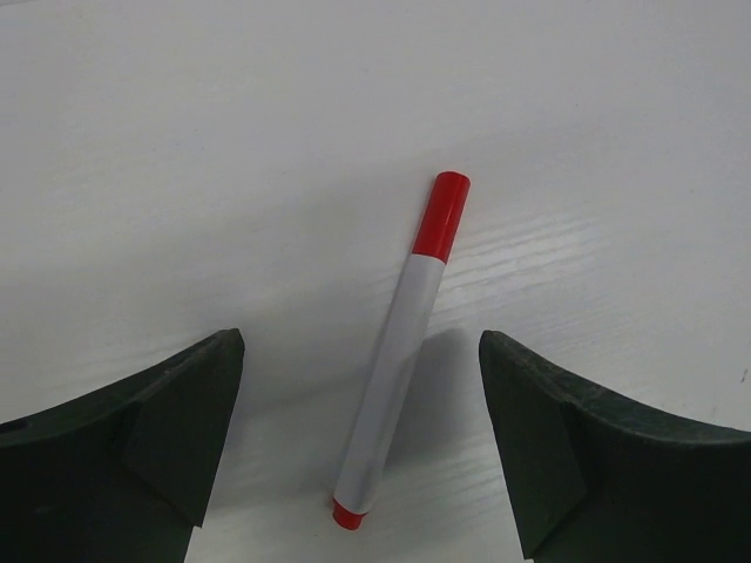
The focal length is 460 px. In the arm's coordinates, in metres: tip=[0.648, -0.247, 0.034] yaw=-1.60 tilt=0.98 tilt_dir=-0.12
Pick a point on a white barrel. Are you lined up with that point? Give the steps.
White barrel: at (405, 330)
Where the gripper would land if lowered vertically: (359, 337)
Gap right in the image ≈ 0.016 m
Gap up in the image ≈ 0.002 m
Image right, in the arm's axes = (cos(yaw), sin(yaw)) = (cos(-1.60), sin(-1.60)) = (-0.029, -1.000)
Image up, in the arm's axes = (-sin(yaw), cos(yaw)) = (1.000, -0.029)
Move = gap right × image right + gap up × image up = 0.016 × (-0.029, -1.000) + 0.002 × (1.000, -0.029) = (0.002, -0.016) m
Goal = tip + move = (0.648, -0.247) + (0.002, -0.016) = (0.650, -0.263) m
Length of the move = √(0.002² + (-0.016)²) = 0.016 m
Lined up (within 0.02 m)? 0.016 < 0.02, so yes
